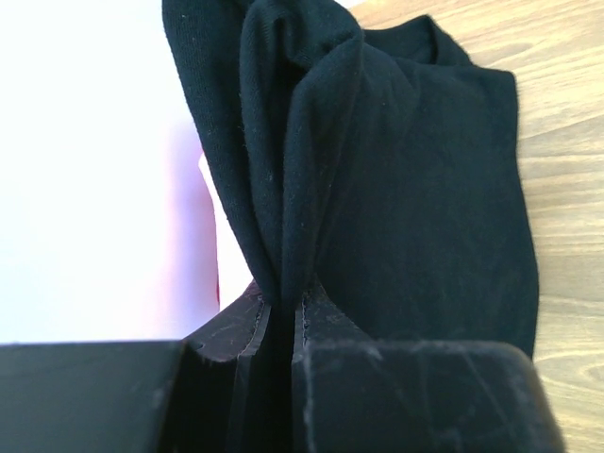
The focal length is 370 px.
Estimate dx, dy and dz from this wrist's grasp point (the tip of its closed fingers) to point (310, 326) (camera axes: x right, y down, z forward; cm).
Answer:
(0.7, 0.5, -6.5)

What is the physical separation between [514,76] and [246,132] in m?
0.250

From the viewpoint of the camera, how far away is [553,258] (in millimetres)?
267

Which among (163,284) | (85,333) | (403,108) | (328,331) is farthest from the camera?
(163,284)

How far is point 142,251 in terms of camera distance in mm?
350

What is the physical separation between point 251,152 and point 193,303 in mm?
334

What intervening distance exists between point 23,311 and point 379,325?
257 millimetres

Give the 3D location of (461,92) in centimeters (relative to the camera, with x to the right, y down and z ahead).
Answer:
(11.1, -9.9, 26.1)

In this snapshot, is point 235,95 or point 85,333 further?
point 85,333

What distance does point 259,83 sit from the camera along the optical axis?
0.096 m

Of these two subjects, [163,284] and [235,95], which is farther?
[163,284]

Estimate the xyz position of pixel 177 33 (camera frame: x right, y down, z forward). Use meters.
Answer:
(-0.031, -0.048, 0.088)

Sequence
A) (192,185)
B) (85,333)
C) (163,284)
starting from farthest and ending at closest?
(192,185)
(163,284)
(85,333)

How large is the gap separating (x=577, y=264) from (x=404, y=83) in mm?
177

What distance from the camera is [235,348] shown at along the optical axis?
0.069 metres

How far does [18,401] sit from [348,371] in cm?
2.8

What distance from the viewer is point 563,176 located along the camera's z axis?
0.258 m

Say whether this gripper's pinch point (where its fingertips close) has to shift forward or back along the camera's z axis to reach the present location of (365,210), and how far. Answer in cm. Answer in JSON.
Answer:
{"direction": "forward", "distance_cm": 9.5}

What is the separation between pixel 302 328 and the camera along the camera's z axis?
0.082m

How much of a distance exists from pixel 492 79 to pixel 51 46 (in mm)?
338

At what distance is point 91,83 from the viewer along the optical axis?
314mm

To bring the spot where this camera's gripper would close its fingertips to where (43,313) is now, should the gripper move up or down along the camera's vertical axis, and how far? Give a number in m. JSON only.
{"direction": "down", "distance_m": 0.046}

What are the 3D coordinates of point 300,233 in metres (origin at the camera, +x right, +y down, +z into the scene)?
(-0.001, 0.000, 0.103)

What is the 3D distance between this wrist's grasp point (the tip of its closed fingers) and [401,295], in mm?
131

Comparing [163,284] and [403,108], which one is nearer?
[403,108]

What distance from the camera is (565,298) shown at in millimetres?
265

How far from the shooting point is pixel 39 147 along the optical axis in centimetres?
27.9
